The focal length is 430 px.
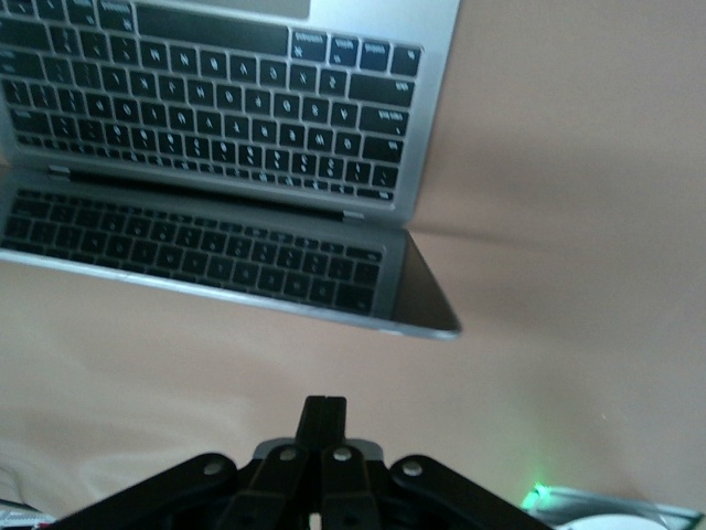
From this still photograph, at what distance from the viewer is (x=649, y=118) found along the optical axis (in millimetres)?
273

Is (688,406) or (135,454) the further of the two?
(135,454)

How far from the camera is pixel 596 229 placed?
1.029 feet

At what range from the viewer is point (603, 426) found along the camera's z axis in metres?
0.419

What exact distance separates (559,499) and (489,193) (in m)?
0.390

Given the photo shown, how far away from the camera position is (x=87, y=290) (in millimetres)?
377

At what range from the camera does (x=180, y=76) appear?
27.2 centimetres

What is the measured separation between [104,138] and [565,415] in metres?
0.464

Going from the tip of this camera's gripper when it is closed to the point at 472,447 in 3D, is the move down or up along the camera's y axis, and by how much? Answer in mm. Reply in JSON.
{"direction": "down", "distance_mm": 131}

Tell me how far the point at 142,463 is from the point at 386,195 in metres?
0.444

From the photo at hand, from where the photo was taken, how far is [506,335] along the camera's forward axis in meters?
0.369

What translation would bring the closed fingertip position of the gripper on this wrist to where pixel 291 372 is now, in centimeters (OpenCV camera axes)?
(-5.1, 4.2, 24.6)

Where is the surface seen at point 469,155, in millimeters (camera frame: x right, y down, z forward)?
(78, -77, 293)

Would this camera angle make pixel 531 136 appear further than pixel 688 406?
No

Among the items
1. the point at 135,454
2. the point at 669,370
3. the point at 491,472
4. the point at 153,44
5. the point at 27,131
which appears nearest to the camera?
the point at 153,44

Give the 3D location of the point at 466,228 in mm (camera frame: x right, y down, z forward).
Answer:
(83, -29, 320)

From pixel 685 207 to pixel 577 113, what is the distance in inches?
4.35

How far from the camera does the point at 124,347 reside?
0.409 m

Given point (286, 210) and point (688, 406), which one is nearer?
point (286, 210)

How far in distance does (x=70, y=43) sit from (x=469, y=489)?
0.329m

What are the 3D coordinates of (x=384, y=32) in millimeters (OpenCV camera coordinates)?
(17, -139, 252)

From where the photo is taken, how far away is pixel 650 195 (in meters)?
0.298

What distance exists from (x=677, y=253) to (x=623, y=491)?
30.5cm

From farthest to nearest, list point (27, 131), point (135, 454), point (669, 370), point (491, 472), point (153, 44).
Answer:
point (135, 454) → point (491, 472) → point (669, 370) → point (27, 131) → point (153, 44)

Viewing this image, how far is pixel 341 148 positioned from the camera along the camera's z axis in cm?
29.0

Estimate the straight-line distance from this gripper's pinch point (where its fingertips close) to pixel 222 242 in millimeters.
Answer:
153

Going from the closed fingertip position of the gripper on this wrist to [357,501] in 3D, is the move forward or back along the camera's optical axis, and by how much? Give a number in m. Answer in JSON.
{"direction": "back", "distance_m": 0.072}
